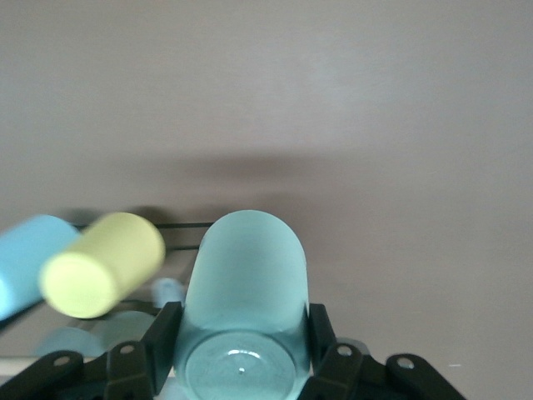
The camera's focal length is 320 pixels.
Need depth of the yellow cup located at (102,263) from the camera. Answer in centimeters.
That's 25.3 cm.

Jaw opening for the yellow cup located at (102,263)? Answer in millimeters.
That'd be about 64 mm.

